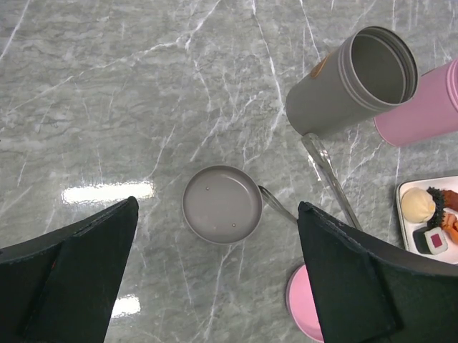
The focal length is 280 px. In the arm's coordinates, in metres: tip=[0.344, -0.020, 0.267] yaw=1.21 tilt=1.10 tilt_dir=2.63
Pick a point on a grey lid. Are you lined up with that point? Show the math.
Grey lid: at (221, 204)
Where the gripper would land if lowered vertically: (171, 220)
Offset right in the picture ≈ 0.070 m
Offset up in the picture ≈ 0.025 m
Picture right, in the arm's axes = (cos(yaw), sin(yaw)) = (cos(1.21), sin(1.21)) = (0.353, 0.936)
Picture up, in the arm's axes = (-sin(yaw), cos(yaw)) = (-0.936, 0.353)
Move = offset right × picture right + offset up × picture up = 0.070 × (0.353, 0.936) + 0.025 × (-0.936, 0.353) = (0.001, 0.074) m
Target = tip + move = (0.344, -0.020) + (0.001, 0.074) = (0.345, 0.054) m
Distance to move = √(0.001² + 0.074²) = 0.074 m
Lined up (within 0.02 m)? 0.074 ≥ 0.02, so no
